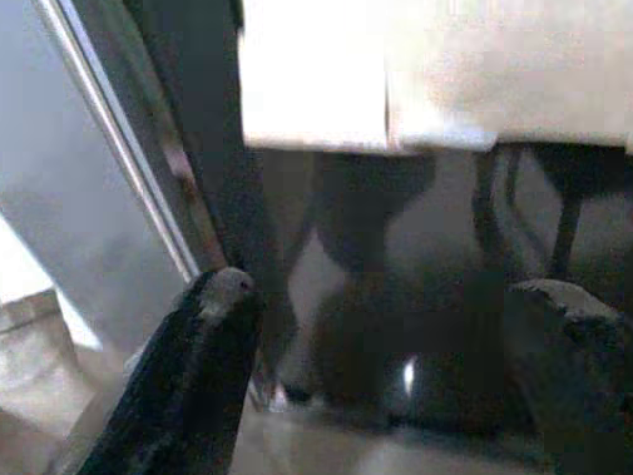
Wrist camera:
[INFO] distant one of the spot at (530, 55), the spot at (11, 267): spot at (11, 267)
[INFO] the spot at (107, 201) depth value (centimetres): 49
[INFO] the spot at (468, 78) depth (centimetres): 34
[INFO] the spot at (593, 455) depth (from camera) (centimetres): 7
[INFO] estimated depth of the spot at (87, 110) (centimetres): 46
